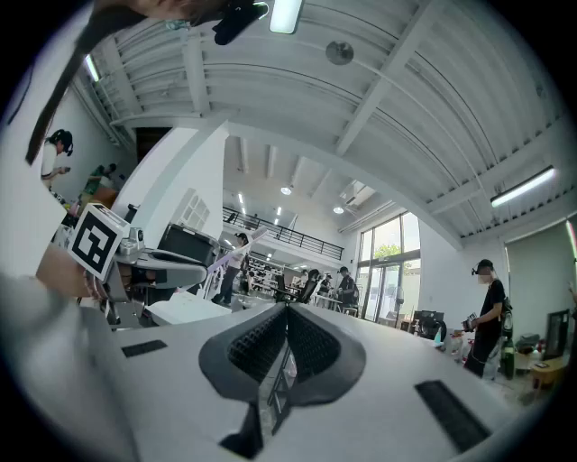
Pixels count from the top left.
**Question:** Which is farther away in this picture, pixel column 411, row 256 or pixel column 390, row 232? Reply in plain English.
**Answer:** My answer is pixel column 390, row 232.

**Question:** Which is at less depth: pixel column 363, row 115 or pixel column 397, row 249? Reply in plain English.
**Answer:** Pixel column 363, row 115 is closer.

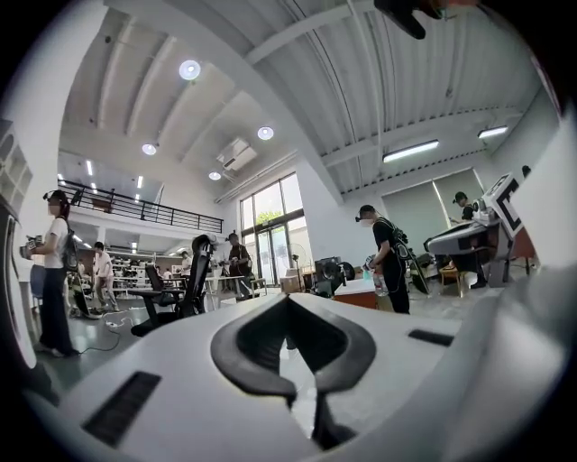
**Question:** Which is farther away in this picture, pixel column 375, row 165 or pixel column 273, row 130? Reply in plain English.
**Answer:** My answer is pixel column 273, row 130.

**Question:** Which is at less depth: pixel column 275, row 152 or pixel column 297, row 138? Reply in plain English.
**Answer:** Pixel column 297, row 138 is closer.

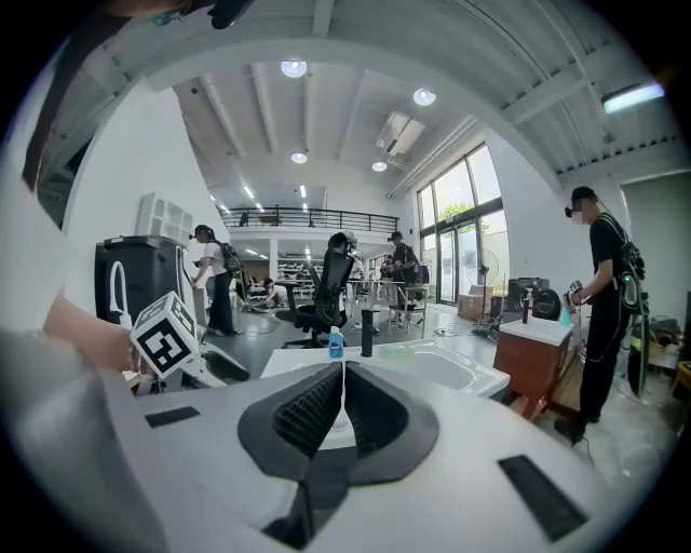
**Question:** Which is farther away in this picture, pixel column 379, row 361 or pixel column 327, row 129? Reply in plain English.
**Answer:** My answer is pixel column 327, row 129.

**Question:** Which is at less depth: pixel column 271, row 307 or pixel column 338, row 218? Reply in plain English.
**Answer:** Pixel column 271, row 307 is closer.

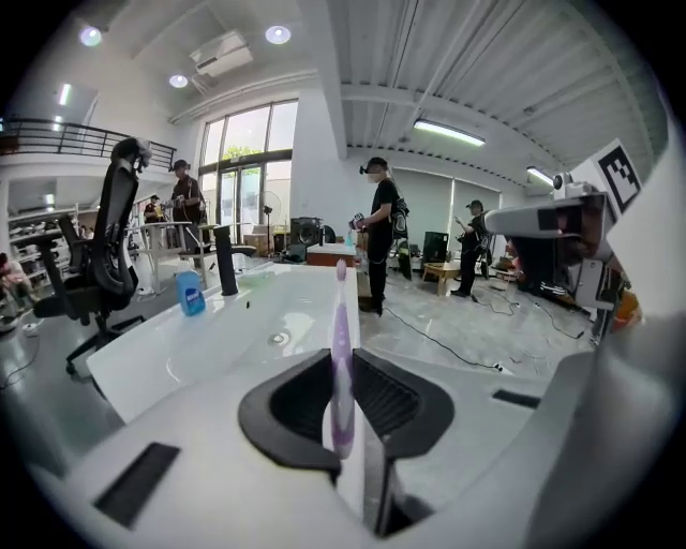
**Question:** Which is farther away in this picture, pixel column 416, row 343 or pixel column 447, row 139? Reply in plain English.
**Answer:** My answer is pixel column 447, row 139.

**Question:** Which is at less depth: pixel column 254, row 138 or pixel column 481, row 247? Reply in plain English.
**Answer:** Pixel column 481, row 247 is closer.

